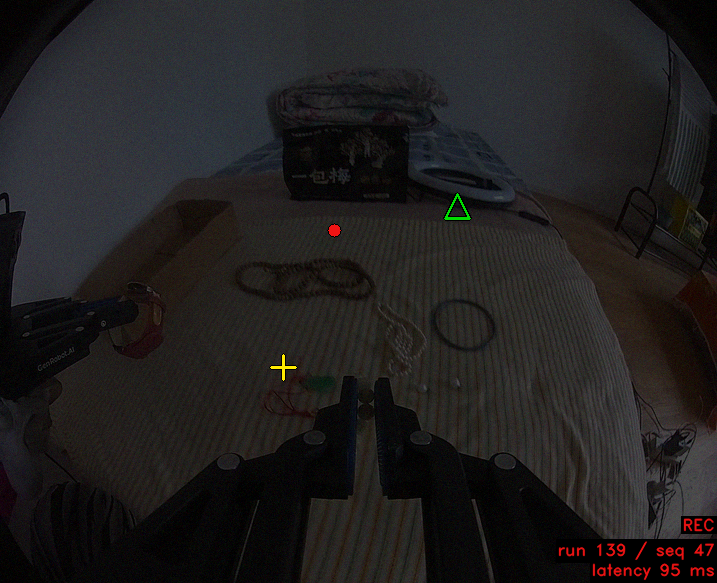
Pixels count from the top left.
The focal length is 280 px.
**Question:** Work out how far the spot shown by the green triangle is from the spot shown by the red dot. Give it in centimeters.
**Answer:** The distance is about 24.8 cm.

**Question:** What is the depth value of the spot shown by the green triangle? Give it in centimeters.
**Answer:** 48.0 cm, roughly.

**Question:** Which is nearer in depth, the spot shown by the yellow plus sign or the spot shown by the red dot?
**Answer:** The spot shown by the yellow plus sign is in front.

